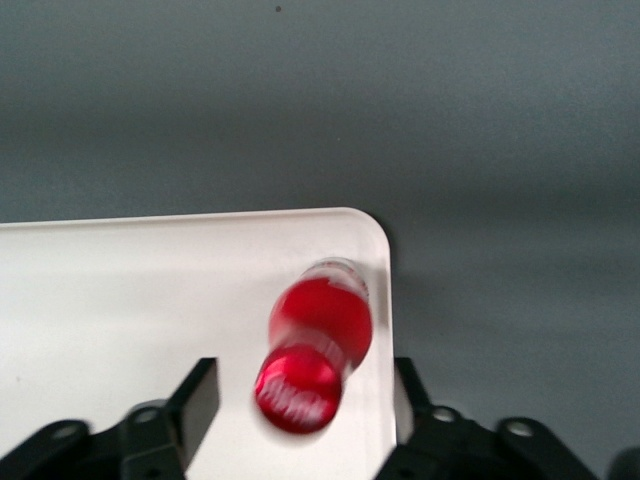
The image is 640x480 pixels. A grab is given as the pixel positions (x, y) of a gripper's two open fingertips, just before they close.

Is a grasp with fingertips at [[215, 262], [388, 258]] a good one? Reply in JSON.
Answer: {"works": false, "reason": "misses"}

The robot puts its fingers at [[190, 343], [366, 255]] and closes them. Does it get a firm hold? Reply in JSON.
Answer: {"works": false, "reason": "slips"}

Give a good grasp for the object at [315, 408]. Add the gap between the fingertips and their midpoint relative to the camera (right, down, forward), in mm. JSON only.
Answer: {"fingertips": [[244, 331], [374, 357]], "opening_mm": 52, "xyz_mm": [-6, 41, 151]}

